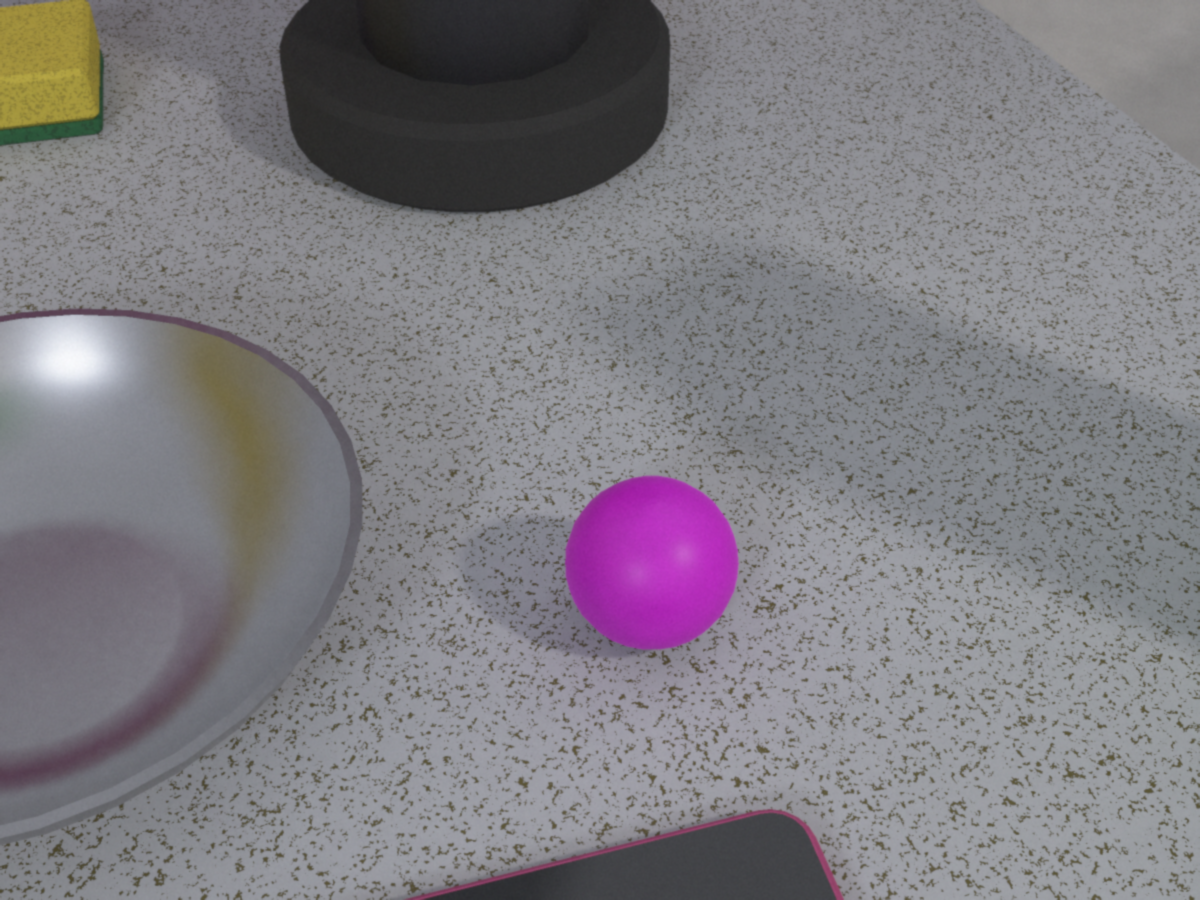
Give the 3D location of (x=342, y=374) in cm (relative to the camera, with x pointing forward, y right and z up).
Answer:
(45.0, -7.8, 2.3)

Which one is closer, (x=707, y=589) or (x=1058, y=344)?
(x=707, y=589)

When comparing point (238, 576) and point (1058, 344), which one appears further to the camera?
point (1058, 344)

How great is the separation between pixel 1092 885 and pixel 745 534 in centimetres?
12.6

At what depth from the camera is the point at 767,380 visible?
448mm

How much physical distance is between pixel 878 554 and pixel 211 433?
183 millimetres

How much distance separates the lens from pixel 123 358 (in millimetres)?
409

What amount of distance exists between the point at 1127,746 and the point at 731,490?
123 mm

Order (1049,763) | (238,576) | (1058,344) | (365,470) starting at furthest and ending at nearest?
(1058,344) → (365,470) → (238,576) → (1049,763)

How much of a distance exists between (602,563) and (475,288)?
0.161m

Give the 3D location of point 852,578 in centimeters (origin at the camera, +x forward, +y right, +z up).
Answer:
(39.0, 6.7, -3.4)

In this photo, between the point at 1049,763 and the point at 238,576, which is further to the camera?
the point at 238,576

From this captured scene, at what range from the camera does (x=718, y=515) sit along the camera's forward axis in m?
0.357

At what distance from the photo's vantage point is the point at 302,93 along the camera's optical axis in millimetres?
510

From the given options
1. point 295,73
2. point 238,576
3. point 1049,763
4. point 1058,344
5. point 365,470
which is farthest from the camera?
point 295,73

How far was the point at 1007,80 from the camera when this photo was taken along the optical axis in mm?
580

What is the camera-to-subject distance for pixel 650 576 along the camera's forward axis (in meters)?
0.343

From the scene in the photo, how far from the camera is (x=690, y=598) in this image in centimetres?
34.6

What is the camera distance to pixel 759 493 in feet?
1.354

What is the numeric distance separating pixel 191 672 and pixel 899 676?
17.4 centimetres

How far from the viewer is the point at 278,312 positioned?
0.472 metres

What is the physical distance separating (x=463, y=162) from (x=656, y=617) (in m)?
0.209

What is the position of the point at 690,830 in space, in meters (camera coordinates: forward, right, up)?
(0.325, 0.020, -0.084)
